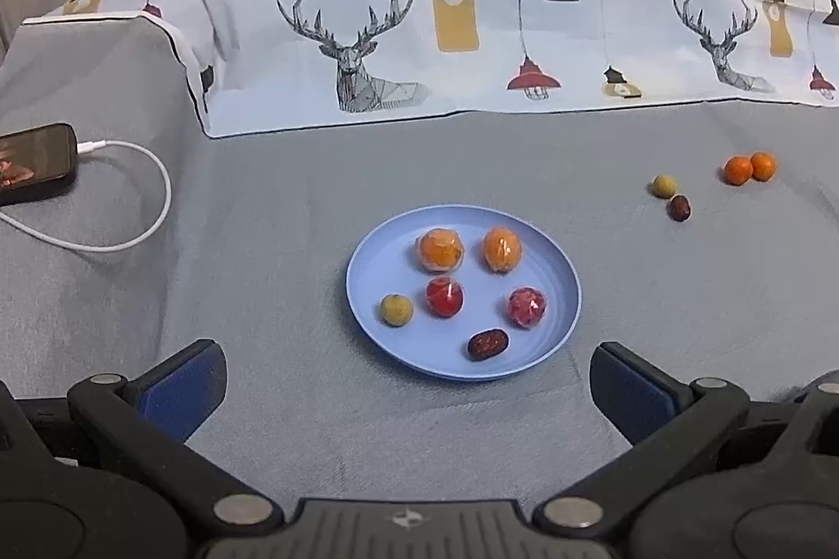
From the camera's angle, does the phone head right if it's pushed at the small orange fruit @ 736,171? Yes.
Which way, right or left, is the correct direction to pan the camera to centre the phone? Left.
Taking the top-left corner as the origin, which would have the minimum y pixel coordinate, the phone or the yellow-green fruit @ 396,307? The phone.
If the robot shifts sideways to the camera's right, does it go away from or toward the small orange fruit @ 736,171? Toward.
